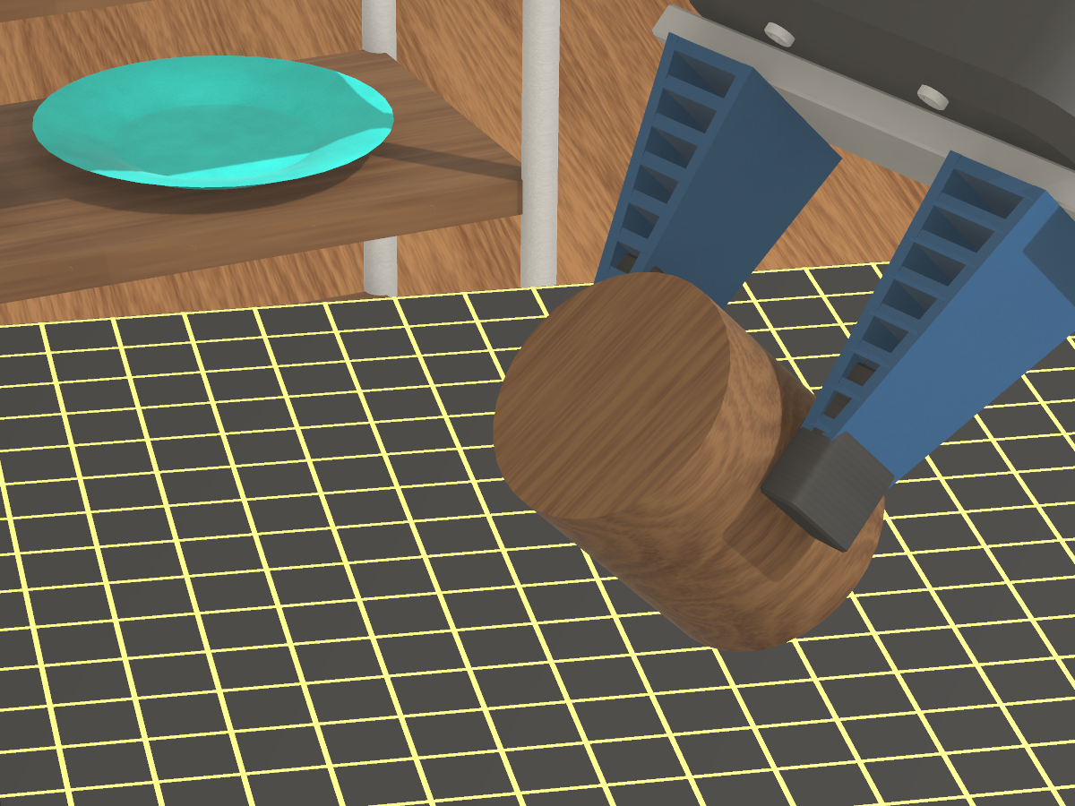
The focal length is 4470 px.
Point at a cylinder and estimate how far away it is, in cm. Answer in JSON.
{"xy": [671, 460], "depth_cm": 66.9}
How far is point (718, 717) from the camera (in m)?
0.867
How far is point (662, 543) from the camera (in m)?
0.678
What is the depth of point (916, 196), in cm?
328.1
